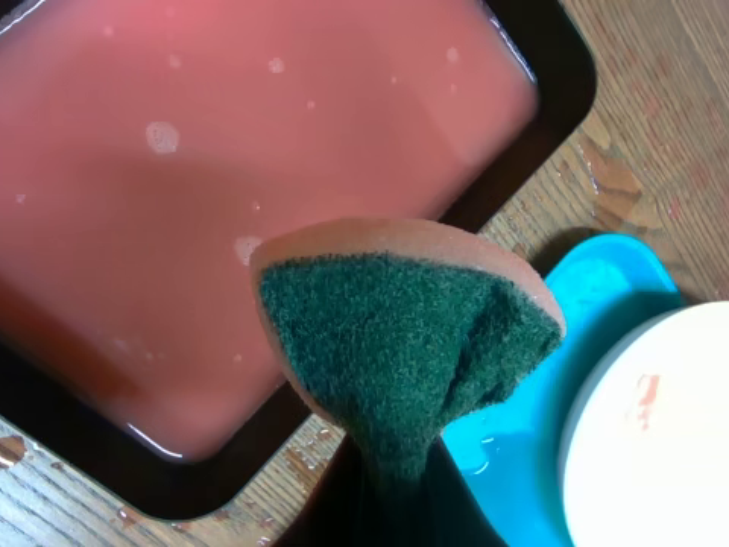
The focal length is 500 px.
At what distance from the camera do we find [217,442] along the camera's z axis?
0.733ft

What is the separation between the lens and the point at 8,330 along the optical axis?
0.196m

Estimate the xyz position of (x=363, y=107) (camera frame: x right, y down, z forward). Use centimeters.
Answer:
(0.0, -7.7, 22.9)

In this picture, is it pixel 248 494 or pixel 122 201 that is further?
pixel 248 494

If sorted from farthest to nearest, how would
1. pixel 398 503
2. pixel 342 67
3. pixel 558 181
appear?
pixel 558 181 → pixel 342 67 → pixel 398 503

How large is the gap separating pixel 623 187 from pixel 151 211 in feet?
0.843

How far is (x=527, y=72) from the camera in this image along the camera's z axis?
250 mm

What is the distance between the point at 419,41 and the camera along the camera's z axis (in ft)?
0.767

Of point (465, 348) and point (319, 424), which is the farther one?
point (319, 424)

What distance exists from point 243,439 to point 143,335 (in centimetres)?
6.2

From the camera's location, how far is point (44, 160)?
194 mm

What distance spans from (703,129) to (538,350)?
30.9cm

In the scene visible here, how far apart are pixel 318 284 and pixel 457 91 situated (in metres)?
0.198

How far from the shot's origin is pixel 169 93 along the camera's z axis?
205 millimetres

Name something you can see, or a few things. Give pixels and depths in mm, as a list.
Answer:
- black-rimmed red tray [176, 183]: 210 mm

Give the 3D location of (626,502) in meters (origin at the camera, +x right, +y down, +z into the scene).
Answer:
(0.165, 0.144, 0.299)

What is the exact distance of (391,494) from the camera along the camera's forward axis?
7.4 centimetres

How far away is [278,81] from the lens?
218mm
